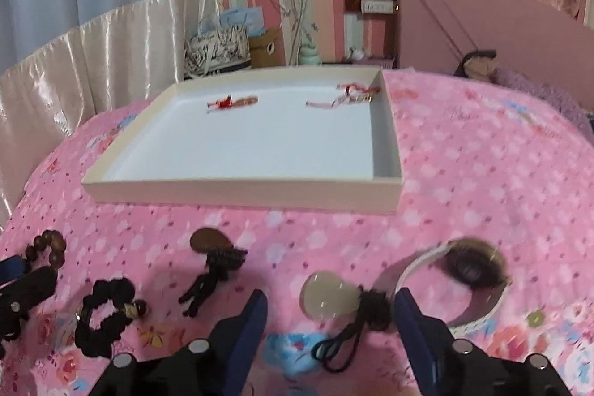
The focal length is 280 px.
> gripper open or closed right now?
The gripper is open, with its dark fingers spread apart.
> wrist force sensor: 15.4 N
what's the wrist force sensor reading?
The wrist force sensor reads 15.4 N.
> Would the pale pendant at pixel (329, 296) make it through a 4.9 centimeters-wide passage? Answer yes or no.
Yes
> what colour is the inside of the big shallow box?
The inside of the box is white.
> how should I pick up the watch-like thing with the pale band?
Gently, by the band
